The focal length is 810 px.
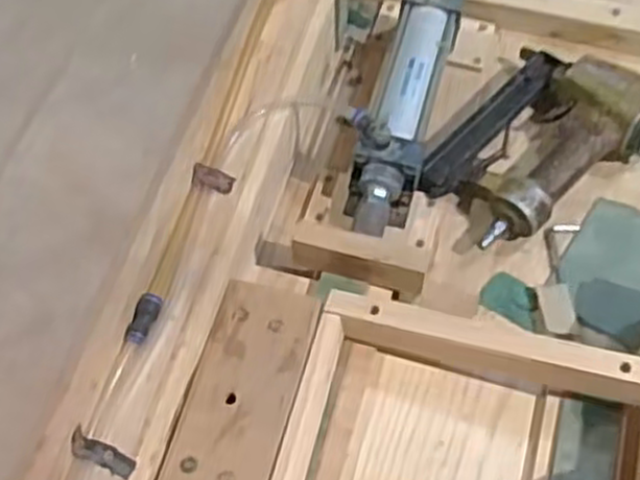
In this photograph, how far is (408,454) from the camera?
645 millimetres

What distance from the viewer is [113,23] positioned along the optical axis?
68.2 cm

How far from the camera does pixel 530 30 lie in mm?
871

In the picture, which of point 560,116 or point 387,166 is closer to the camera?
point 387,166

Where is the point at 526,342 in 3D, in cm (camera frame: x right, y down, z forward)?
(16.3, 8.1, 63.6)

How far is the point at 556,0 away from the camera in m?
0.869

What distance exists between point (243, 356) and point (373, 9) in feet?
1.462

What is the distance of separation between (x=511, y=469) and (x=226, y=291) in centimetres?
26.7

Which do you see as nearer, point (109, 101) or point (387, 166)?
point (109, 101)

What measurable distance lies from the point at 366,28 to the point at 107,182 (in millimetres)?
394

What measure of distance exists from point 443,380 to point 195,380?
8.21 inches

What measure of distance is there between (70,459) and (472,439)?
312 millimetres

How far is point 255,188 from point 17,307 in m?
0.224

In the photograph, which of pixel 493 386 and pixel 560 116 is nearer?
pixel 493 386

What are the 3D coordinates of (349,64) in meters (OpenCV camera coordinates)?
(0.031, -0.187, 0.860)

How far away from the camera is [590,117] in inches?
30.19

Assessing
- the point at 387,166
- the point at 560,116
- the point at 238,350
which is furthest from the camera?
the point at 560,116

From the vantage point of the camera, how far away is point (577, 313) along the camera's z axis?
0.722 m

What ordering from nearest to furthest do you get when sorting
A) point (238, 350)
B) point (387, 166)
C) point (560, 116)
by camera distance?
point (238, 350), point (387, 166), point (560, 116)

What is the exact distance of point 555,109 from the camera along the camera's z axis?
0.805 m

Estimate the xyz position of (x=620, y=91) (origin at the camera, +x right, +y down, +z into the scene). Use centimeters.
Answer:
(28.2, -14.0, 76.3)

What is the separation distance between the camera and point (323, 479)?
2.072 ft

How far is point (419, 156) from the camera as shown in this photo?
0.734 meters
